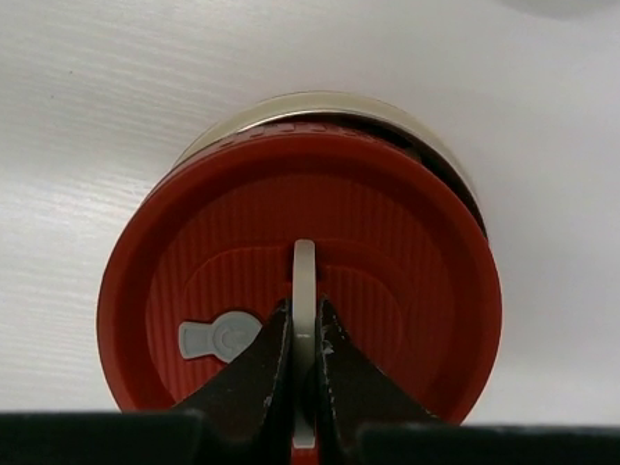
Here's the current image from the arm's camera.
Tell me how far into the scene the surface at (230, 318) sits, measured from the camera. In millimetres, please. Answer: Close to 146 millimetres.
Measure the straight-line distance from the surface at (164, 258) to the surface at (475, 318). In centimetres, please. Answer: Close to 8.5 centimetres.
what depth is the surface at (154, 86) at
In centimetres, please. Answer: The camera is 20.2 centimetres from the surface at (154, 86).
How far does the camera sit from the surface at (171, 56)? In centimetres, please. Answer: That's 19.9 centimetres.
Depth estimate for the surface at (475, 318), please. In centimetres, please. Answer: I'd say 14.6 centimetres.
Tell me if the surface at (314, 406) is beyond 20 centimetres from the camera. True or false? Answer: false
